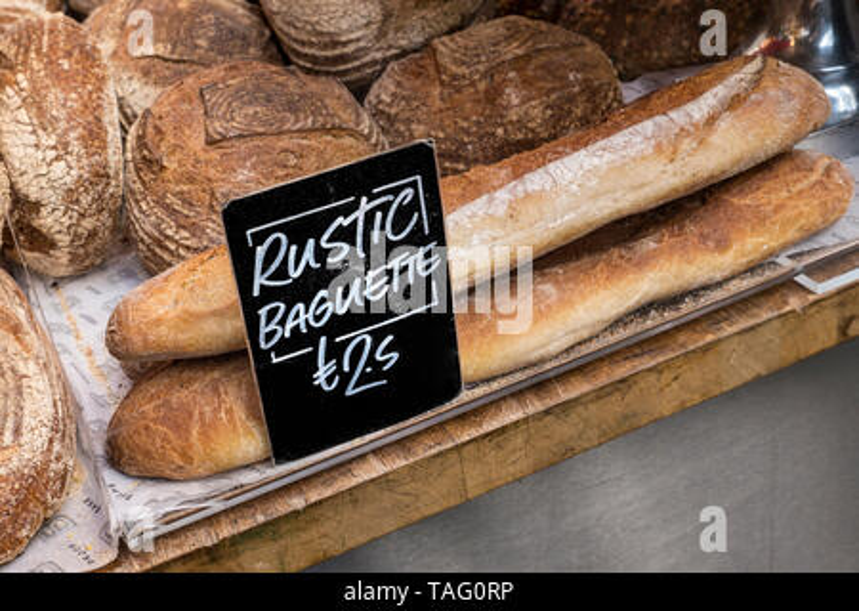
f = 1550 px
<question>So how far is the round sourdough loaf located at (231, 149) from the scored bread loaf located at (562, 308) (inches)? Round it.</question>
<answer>~11in.</answer>
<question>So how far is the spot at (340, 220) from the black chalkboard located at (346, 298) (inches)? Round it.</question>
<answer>~2in.</answer>
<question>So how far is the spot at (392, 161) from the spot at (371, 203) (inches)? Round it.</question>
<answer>~1in.</answer>
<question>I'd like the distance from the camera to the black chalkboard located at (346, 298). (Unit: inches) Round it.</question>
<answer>~39in.</answer>
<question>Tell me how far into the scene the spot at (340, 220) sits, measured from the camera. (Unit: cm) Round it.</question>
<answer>~98cm.</answer>
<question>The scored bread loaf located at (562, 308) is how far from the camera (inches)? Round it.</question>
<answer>~43in.</answer>
